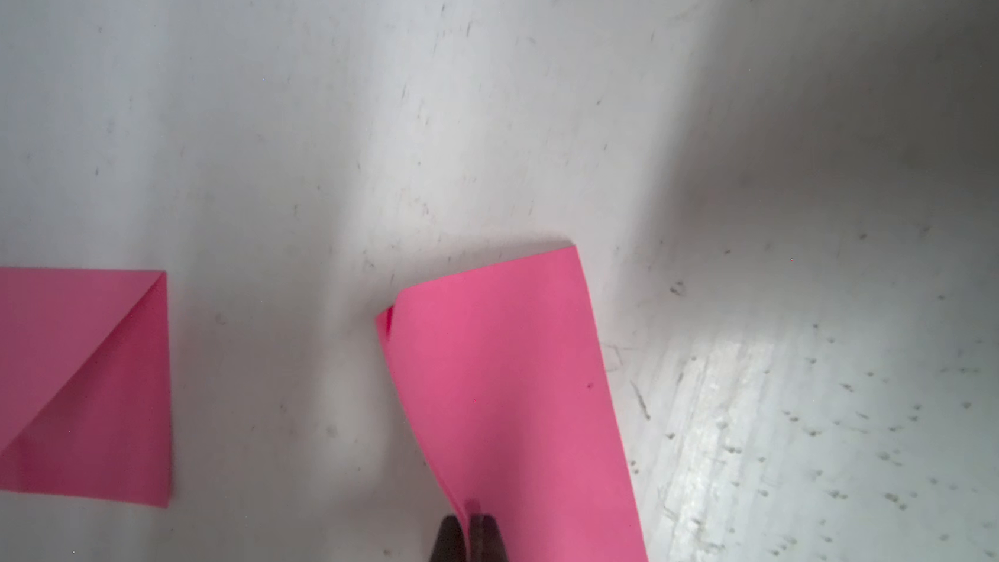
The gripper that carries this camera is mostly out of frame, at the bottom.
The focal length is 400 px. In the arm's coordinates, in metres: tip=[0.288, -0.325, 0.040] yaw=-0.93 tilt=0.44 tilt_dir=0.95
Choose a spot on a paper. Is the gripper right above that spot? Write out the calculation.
Paper: at (41, 348)
Going straight down, the gripper lands at: (479, 510)
Gap right in the image ≈ -0.152 m
Gap up in the image ≈ 0.035 m
Image right, in the arm's axes = (cos(yaw), sin(yaw)) = (cos(-0.93), sin(-0.93)) = (0.598, -0.802)
Image up, in the arm's axes = (-sin(yaw), cos(yaw)) = (0.802, 0.598)
Move = gap right · image right + gap up · image up = -0.152 · (0.598, -0.802) + 0.035 · (0.802, 0.598) = (-0.063, 0.143) m
Goal = tip + move = (0.288, -0.325) + (-0.063, 0.143) = (0.225, -0.182) m
Length of the move = √((-0.063)² + 0.143²) = 0.156 m
Lined up (within 0.02 m)? 0.156 ≥ 0.02, so no
